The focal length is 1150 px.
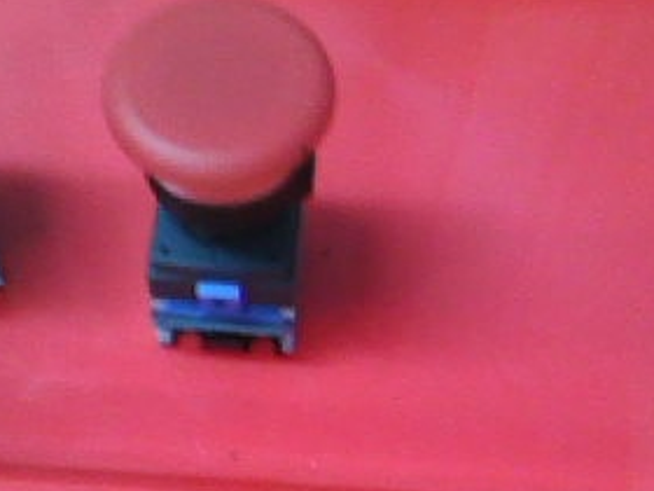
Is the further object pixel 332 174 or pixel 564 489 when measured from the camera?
pixel 332 174

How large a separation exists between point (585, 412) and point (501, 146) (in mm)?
68

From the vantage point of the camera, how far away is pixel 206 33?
19.5 cm

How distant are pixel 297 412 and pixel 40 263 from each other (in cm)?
6.7

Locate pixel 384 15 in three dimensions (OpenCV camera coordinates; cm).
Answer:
(1.4, -5.7, 29.6)

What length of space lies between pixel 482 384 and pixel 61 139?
113 mm

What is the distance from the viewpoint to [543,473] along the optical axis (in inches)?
9.44

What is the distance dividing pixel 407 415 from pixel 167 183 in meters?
0.084

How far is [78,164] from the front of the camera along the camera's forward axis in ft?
0.883

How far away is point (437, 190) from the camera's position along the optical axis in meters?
0.272

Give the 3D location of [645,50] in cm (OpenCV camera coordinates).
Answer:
(7.8, -4.7, 29.5)

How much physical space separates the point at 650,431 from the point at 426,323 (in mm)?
52

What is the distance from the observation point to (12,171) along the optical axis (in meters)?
0.267

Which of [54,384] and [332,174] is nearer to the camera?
[54,384]

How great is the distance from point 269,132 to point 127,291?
8.1cm

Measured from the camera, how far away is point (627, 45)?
0.295m

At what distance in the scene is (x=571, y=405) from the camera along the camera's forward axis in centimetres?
24.7

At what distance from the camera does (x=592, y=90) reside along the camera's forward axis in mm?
288

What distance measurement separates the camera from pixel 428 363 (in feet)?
0.820

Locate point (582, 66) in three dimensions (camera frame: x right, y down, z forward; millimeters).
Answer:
(62, -43, 291)
